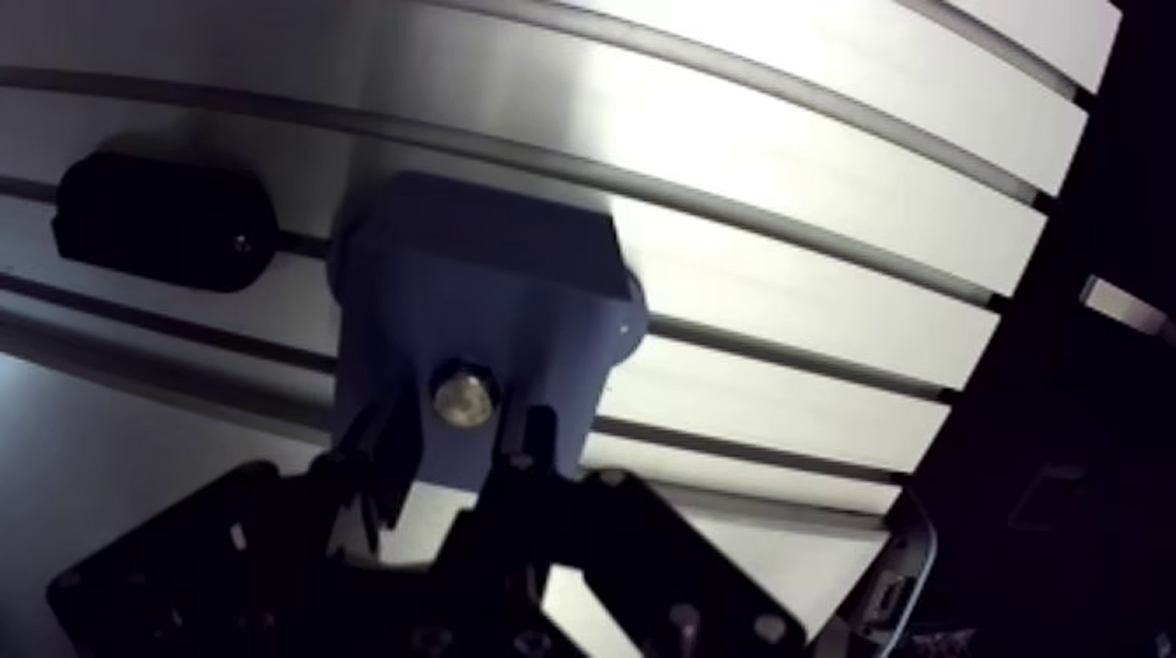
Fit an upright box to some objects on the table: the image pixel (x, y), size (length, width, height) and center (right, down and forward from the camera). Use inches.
1. black plastic part: [212, 230], [4.0, 1.7, 0.8], [-6.4, -1.7, 8.5] in

